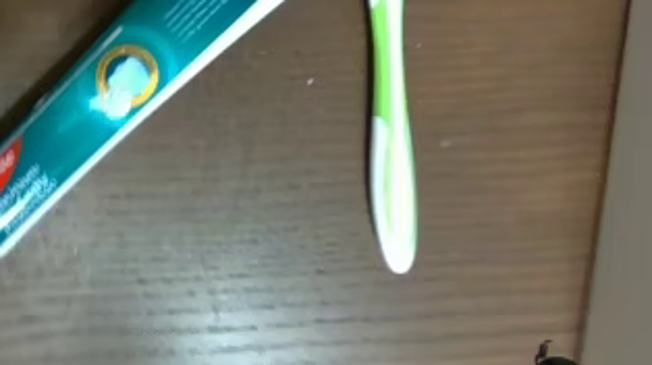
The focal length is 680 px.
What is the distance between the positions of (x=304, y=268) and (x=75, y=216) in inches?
2.84

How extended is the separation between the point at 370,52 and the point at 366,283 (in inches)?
2.87

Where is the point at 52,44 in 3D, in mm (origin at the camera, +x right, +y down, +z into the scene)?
(-74, -38, 173)

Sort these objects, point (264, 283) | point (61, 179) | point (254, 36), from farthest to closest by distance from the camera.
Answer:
1. point (264, 283)
2. point (254, 36)
3. point (61, 179)

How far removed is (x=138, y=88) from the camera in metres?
0.17

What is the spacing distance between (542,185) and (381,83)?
0.222 feet

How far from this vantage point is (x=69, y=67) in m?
0.17

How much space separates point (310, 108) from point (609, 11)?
0.10 meters

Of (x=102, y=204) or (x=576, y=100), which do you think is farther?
(x=576, y=100)

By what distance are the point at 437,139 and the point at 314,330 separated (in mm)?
71

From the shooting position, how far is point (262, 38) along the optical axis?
0.620 ft

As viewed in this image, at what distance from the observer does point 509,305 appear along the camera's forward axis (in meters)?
0.24

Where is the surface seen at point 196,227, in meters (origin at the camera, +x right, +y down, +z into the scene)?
(-0.039, 0.013, 0.200)

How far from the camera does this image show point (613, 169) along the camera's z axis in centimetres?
23.3

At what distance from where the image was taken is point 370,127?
20.6 cm

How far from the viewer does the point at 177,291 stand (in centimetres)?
20.4

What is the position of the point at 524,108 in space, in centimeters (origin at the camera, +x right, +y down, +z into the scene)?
(5.9, -2.3, 22.0)

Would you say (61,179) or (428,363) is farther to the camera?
(428,363)

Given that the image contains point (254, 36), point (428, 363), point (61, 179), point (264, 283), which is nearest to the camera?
point (61, 179)

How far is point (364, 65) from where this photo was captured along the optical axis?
200 millimetres

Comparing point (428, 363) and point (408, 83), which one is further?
point (428, 363)

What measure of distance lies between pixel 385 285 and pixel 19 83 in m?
0.13

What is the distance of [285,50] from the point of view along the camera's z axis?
0.630 ft
